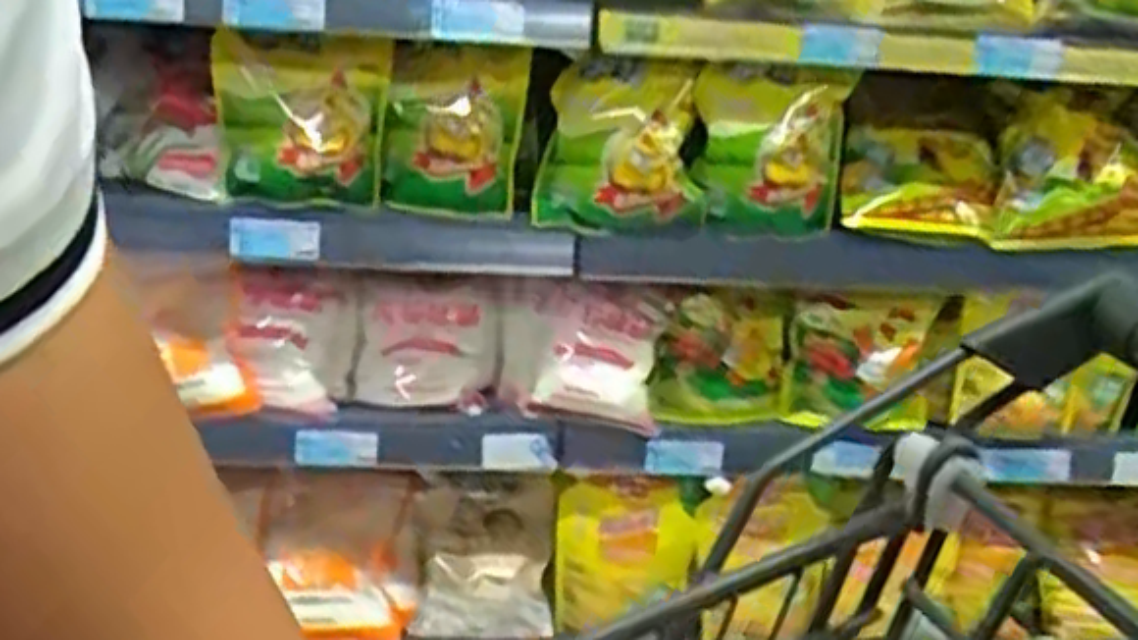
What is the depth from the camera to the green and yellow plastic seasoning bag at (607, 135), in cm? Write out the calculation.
Edges: (612, 56), (612, 232)
Real size across the line of sight ≈ 16.8 cm
Size in the image = 232 - 56 = 176 px
Focal length ≈ 1210 px
Depth = focal length × real size / size in the image = 1210 × 16.8 / 176 = 115.5 cm
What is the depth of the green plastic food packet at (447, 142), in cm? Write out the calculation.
Edges: (456, 43), (456, 217)
Real size across the line of sight ≈ 16.4 cm
Size in the image = 217 - 43 = 174 px
Depth = focal length × real size / size in the image = 1210 × 16.4 / 174 = 114.0 cm
